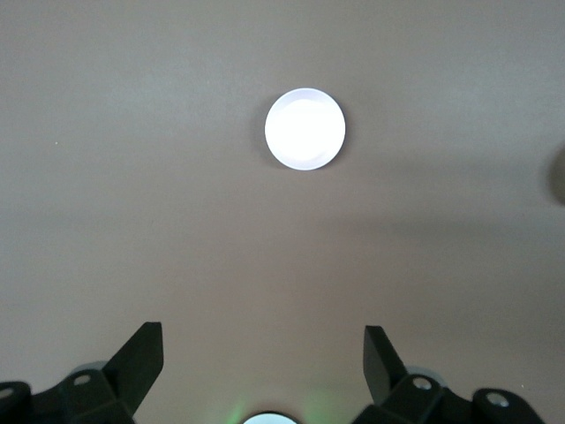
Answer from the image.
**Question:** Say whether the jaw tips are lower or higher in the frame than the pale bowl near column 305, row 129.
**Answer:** lower

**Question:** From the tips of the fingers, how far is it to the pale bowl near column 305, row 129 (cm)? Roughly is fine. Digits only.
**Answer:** 44

